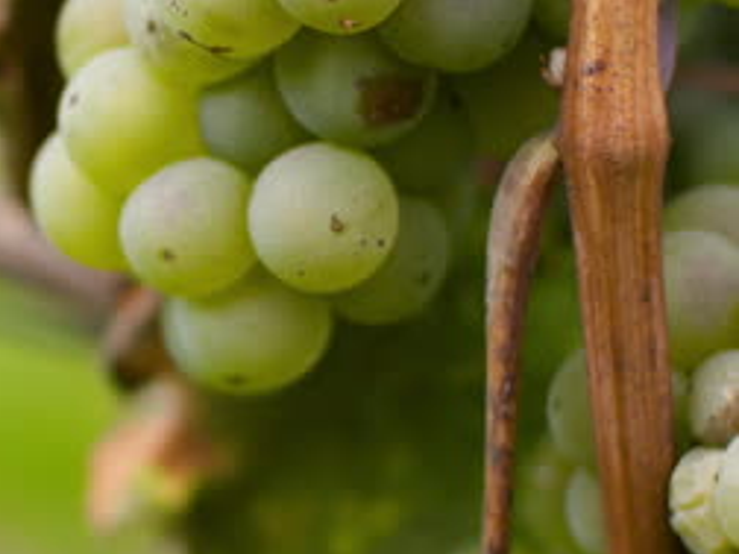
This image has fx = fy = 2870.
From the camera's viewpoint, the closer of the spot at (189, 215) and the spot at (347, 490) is the spot at (189, 215).
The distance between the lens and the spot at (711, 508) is 8.7 inches.
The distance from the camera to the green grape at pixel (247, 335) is 9.7 inches.
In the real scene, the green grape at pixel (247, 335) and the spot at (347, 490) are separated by 2.2 inches, point to point.
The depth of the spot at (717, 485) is 8.7 inches.
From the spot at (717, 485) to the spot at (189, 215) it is 1.9 inches.
